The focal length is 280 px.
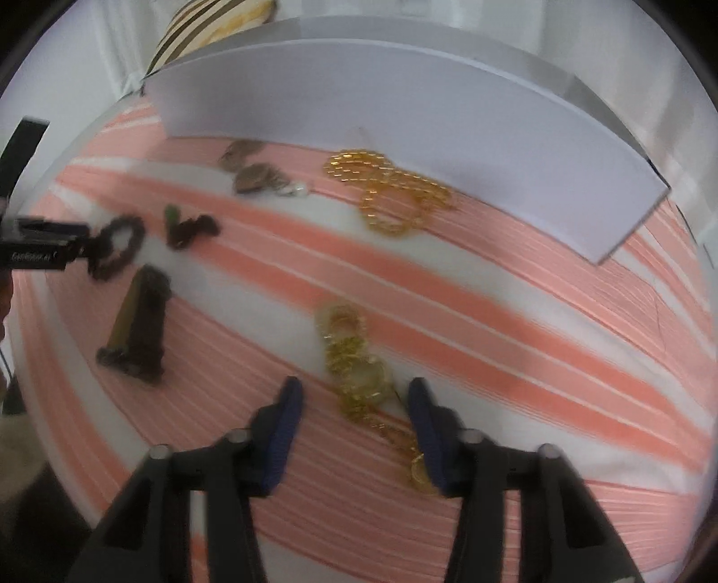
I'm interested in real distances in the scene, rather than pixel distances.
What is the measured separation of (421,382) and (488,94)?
15.4 cm

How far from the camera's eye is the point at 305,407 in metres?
0.117

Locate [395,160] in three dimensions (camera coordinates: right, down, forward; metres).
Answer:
(0.029, -0.106, 0.176)

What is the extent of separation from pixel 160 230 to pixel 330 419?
18.1cm

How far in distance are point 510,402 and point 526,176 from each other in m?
0.136

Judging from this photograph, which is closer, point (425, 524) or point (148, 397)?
point (425, 524)

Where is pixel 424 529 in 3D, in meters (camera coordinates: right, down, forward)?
(0.031, 0.098, 0.091)

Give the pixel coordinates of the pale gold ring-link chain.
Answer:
(355, 363)

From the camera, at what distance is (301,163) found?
0.187m

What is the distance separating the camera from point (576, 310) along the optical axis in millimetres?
135

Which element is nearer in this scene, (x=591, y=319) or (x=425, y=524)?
(x=425, y=524)

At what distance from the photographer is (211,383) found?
0.120 metres

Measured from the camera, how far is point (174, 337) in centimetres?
13.0

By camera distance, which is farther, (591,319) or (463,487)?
(591,319)

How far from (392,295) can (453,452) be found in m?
0.085

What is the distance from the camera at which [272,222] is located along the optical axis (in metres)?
0.162

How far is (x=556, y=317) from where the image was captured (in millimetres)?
134

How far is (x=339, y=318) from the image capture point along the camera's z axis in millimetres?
134
